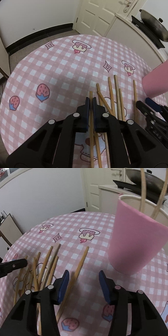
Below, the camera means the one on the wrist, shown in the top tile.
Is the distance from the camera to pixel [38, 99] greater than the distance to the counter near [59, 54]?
no
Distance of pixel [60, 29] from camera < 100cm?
no
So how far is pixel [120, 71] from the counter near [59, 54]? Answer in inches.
Around 6.1in, point to point.
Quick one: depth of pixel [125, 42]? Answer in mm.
387mm, roughly.
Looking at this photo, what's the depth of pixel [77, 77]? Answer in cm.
Its depth is about 15.4cm.
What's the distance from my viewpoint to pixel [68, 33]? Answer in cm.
About 126.2cm.
